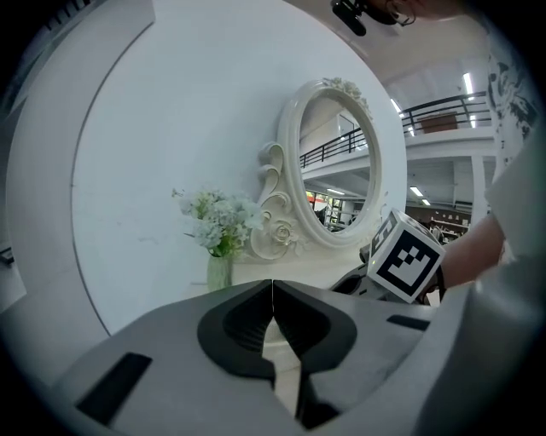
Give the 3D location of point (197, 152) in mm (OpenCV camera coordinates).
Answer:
(-192, -172, 284)

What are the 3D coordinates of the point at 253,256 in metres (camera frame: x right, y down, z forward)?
(-0.049, 0.102, 0.333)

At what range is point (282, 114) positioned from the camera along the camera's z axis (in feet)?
1.05

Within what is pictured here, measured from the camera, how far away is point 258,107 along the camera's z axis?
12.19 inches

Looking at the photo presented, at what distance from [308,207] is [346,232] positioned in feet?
0.79

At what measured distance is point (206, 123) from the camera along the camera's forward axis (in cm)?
27.6

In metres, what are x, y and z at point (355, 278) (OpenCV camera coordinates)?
(0.133, 0.097, 0.175)

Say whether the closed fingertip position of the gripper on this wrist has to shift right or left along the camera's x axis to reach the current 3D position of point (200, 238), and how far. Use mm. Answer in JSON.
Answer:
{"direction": "left", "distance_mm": 108}

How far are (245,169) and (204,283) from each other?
354 millimetres

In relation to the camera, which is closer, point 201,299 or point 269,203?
point 201,299

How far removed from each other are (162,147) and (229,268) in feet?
1.18

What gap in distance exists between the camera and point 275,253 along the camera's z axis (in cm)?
35.5

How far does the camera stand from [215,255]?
274 mm

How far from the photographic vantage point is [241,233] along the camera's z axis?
0.21 meters

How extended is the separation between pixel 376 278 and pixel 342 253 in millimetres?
398

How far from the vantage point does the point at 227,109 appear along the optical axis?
0.932 feet

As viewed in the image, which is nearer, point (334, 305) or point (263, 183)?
point (334, 305)

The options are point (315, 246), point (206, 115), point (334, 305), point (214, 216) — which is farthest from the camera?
point (315, 246)

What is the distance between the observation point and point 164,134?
0.797 ft

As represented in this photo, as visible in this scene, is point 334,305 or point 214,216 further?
point 214,216

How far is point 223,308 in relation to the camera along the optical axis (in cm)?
6.2

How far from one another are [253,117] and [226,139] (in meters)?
0.11

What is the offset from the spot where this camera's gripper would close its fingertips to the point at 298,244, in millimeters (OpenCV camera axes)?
(70, 26, 270)

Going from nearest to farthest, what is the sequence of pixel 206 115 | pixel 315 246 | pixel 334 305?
pixel 334 305 < pixel 206 115 < pixel 315 246

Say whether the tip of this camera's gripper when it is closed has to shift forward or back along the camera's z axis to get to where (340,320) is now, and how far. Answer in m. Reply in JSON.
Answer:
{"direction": "back", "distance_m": 0.061}

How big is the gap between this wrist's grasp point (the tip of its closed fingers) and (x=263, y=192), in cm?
26.0

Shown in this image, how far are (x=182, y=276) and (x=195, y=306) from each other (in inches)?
14.03
